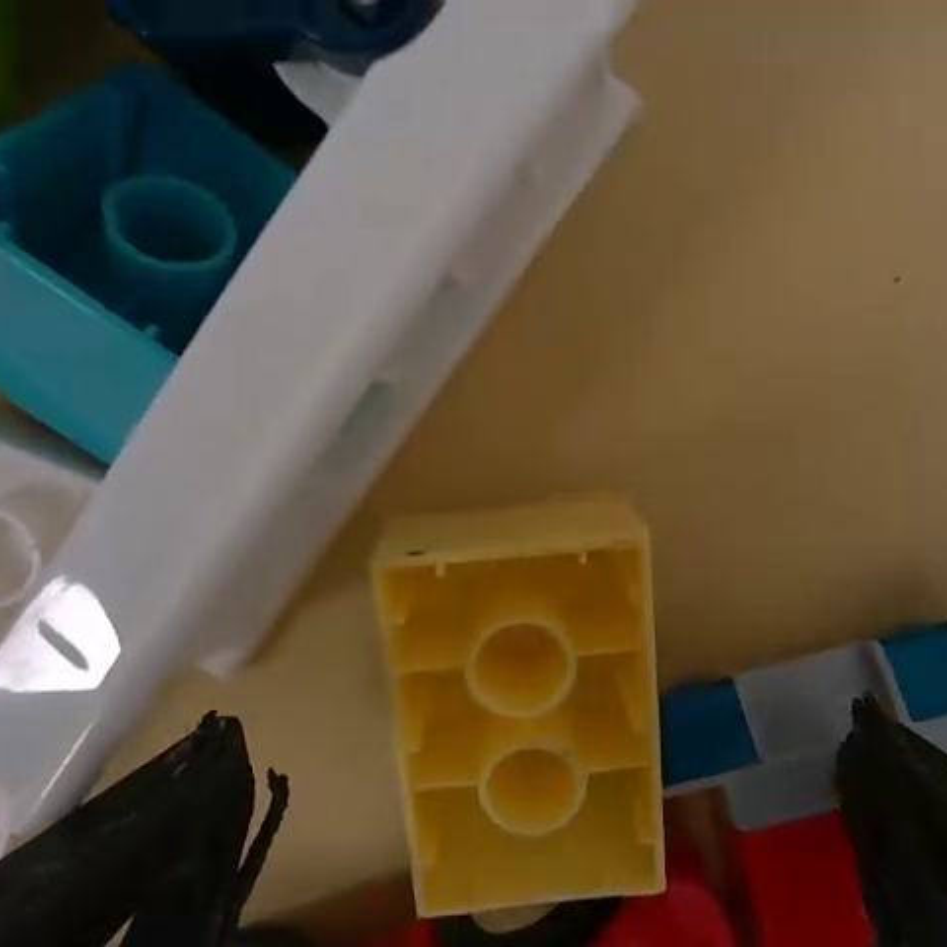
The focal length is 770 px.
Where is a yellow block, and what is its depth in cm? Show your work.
Location: (511, 610)
Edges: (505, 509), (548, 901)
Apparent size = sqrt((548 - 505)^2 + (901 - 509)^2) = 394 px
Actual size: about 5.0 cm
Depth = focal length * actual size / apparent size = 770 * 5.0 / 394 = 9.8 cm
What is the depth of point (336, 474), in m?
0.103
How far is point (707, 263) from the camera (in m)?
0.107
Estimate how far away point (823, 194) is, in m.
0.106
